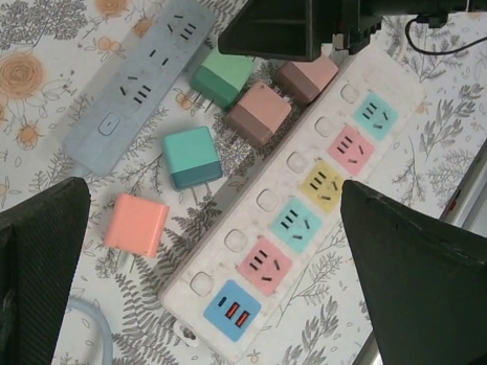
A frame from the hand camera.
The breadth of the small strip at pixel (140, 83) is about 4 centimeters.
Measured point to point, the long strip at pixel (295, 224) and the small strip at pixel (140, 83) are 17 centimeters apart.
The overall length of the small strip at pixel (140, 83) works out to 17 centimeters.
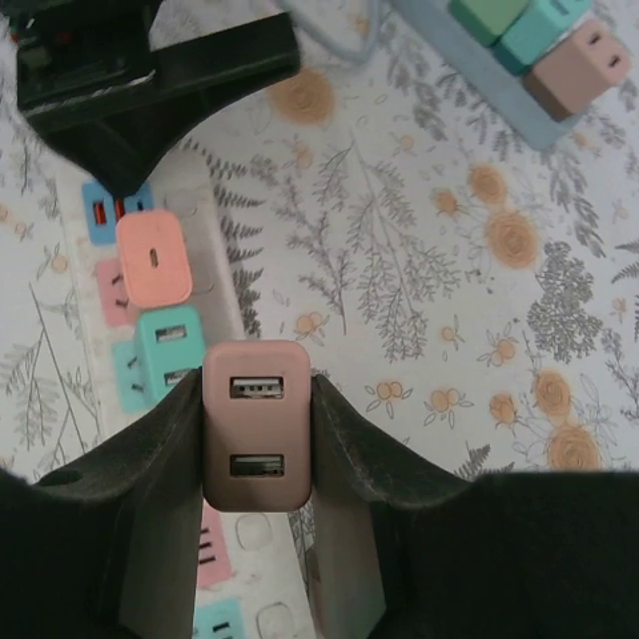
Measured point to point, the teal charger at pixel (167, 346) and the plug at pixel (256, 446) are 10 centimeters apart.
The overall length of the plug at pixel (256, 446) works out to 4 centimeters.
